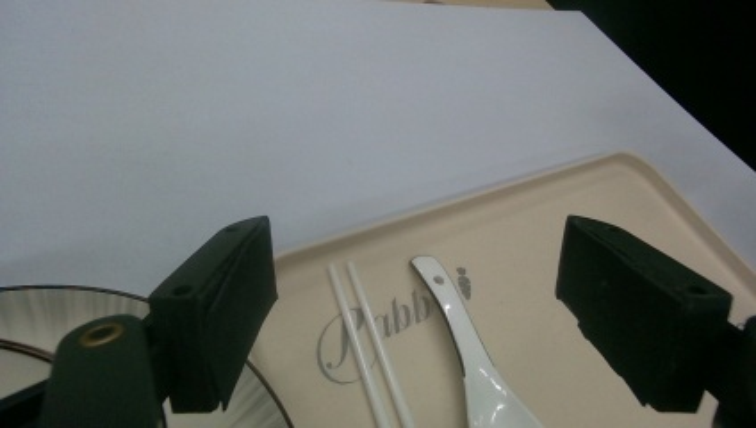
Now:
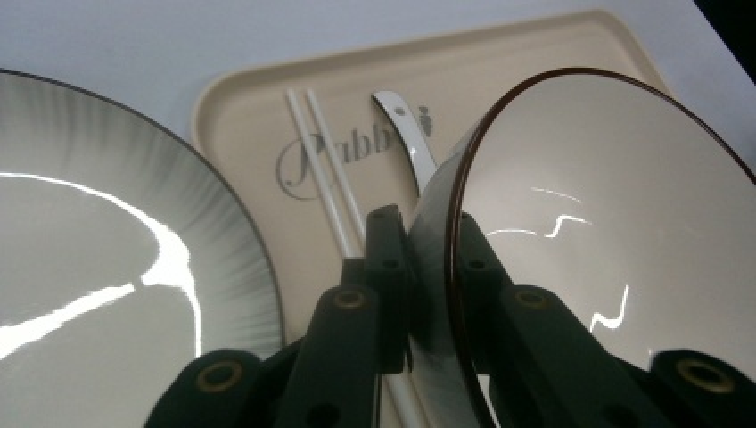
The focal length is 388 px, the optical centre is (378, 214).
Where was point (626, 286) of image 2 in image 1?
out of view
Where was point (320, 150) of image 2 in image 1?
[360, 325]
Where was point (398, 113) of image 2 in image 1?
[437, 282]
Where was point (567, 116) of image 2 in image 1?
hidden
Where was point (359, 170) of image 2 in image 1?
[399, 344]
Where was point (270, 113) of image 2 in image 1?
[311, 289]
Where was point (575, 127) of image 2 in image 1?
hidden
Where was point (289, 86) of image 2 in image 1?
[331, 260]
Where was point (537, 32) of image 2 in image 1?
[563, 179]
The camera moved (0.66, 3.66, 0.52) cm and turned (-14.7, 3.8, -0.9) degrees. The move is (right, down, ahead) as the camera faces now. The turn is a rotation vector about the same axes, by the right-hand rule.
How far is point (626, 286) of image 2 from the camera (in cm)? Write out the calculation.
In image 1: out of view, so can't triangulate
Depth by eye ≈ 16.9 cm
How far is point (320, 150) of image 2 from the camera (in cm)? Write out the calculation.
In image 1: (360, 325)
Lens distortion: small
Corrected for the turn = (360, 325) rotated by (14.7, -3.8, 0.9) degrees = (334, 222)
Parallax in y = 222 - 150 = 72 px
Pixels from centre = 222 - 214 = 8 px
Depth = (focal length × move down - pixels from centre × move ahead) / parallax = (388 × 3.66 - 8 × 0.52) / 72 = (1420.08 - 4.16) / 72 = 1415.92 / 72 = 19.7 cm
